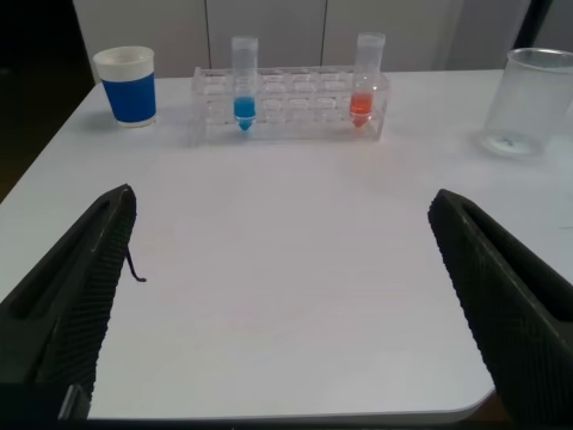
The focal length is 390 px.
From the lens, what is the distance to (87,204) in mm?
382

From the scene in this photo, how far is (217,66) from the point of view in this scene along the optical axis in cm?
136.9

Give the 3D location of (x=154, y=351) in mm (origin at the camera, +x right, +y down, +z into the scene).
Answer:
(-94, 97, 265)

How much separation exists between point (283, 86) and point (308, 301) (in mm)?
290

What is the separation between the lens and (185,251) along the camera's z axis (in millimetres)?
341

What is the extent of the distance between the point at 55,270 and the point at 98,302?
1.2 centimetres

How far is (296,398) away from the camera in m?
0.248

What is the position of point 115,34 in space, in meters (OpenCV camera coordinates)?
(-0.551, -0.583, 1.181)

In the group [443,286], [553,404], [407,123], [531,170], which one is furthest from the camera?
[407,123]

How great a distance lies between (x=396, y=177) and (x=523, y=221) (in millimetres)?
126

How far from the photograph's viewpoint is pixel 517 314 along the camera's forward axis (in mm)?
83

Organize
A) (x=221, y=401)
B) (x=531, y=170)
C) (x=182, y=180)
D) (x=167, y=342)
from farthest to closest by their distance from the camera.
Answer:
(x=531, y=170) > (x=182, y=180) > (x=167, y=342) > (x=221, y=401)

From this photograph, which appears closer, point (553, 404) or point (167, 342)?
point (553, 404)

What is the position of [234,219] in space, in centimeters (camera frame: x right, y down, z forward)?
(-5.2, 0.4, 37.7)

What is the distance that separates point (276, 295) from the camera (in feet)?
1.014

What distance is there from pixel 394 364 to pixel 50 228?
327 millimetres

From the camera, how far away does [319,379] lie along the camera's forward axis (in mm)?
259

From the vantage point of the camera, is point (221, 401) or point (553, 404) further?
point (221, 401)

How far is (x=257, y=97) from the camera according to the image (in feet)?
1.561

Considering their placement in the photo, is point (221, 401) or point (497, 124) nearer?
point (221, 401)

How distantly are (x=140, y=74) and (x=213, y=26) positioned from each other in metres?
0.935

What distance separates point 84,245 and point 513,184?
1.519 feet

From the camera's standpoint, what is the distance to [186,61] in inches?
52.20
